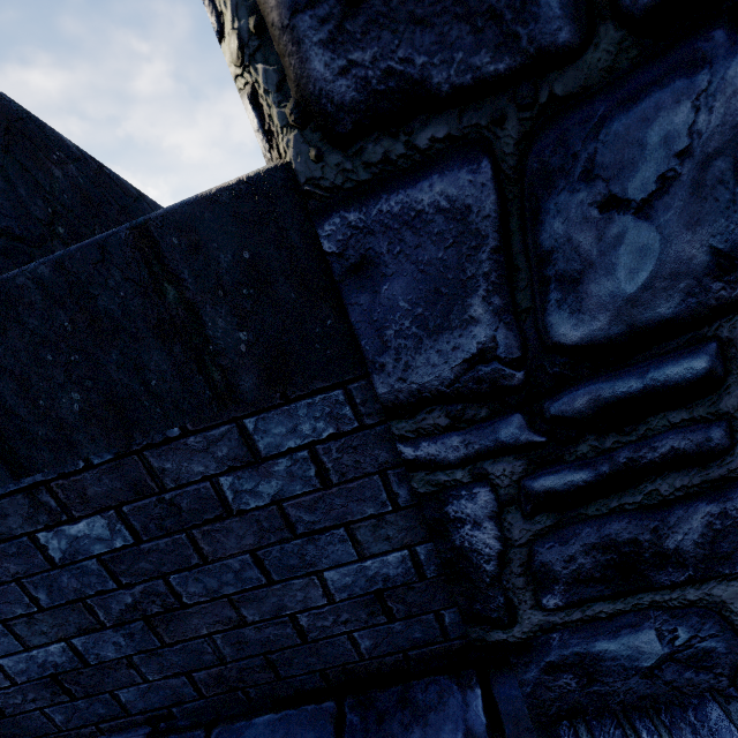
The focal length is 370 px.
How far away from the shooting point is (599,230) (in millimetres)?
854

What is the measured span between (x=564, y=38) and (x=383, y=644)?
70.9 inches

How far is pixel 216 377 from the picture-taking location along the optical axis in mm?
1022

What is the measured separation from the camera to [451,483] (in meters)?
1.08

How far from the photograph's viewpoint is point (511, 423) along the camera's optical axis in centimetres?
101

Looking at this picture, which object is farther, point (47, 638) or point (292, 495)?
point (47, 638)

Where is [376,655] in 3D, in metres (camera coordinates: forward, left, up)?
(1.36, -0.03, -1.06)

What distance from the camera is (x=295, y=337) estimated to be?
3.21 ft

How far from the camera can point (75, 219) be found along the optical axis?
68.0 inches

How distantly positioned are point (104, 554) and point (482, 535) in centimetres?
123

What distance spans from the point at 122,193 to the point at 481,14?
2.20 m

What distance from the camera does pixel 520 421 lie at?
1012 millimetres

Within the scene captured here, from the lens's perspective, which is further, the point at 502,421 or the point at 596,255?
the point at 502,421

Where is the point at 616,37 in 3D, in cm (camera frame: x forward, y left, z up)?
(74, -50, 67)

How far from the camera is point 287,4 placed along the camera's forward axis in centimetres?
73

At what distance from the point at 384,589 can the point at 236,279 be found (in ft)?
3.62

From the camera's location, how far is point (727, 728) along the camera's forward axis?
1274 millimetres

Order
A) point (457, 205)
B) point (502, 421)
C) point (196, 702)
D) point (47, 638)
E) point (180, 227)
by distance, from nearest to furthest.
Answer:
1. point (457, 205)
2. point (180, 227)
3. point (502, 421)
4. point (47, 638)
5. point (196, 702)

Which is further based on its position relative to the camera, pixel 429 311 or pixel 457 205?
pixel 429 311

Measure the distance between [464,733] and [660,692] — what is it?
32.0 inches

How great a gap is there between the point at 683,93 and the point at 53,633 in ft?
7.99

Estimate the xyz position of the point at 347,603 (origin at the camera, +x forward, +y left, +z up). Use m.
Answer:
(1.28, 0.07, -0.81)

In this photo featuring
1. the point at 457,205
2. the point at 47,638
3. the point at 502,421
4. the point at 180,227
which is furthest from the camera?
the point at 47,638
